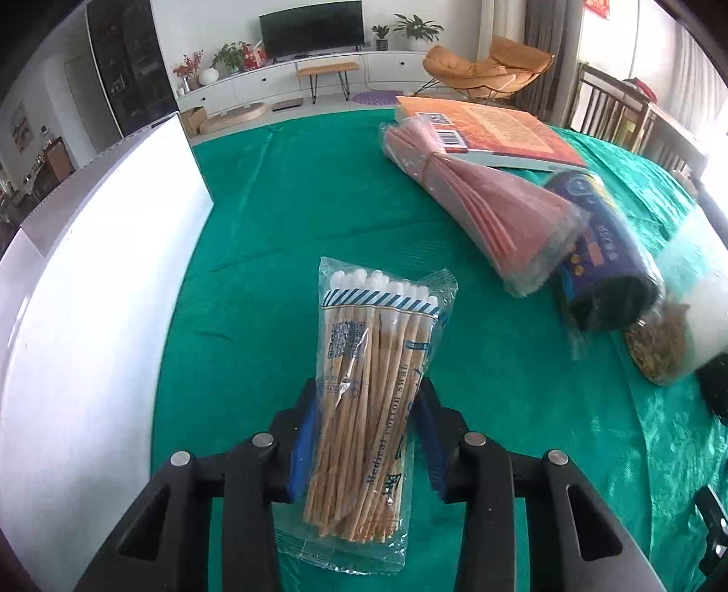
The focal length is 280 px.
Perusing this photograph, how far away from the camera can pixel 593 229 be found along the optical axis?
4.70 inches

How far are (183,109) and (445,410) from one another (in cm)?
310.9

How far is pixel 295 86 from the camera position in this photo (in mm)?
1956

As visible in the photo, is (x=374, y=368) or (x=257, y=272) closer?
(x=374, y=368)

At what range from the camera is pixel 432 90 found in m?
1.78

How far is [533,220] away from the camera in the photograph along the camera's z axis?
0.14 meters

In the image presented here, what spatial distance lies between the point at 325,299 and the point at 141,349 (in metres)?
0.12

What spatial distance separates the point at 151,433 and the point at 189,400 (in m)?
0.04

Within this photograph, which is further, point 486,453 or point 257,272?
point 257,272

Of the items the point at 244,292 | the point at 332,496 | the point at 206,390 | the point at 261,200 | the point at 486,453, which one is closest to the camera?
the point at 486,453

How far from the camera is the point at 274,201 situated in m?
0.22

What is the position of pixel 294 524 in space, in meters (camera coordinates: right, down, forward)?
(-0.030, 0.095, 0.089)

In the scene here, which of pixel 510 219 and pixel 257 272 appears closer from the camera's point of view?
pixel 510 219

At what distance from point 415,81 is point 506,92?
1.06m

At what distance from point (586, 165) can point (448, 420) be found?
1.074ft

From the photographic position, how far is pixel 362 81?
1980 millimetres

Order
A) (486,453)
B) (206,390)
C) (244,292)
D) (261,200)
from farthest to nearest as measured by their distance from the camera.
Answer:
1. (261,200)
2. (244,292)
3. (206,390)
4. (486,453)

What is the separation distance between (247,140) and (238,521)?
0.39 meters

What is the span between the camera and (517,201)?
0.473 ft

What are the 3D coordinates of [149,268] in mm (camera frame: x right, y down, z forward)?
(-135, -20, 141)

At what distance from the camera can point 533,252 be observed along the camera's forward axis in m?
0.13

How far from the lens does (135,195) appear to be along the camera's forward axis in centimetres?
12.3

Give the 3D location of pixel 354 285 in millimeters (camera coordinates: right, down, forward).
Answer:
(-4, -4, 110)
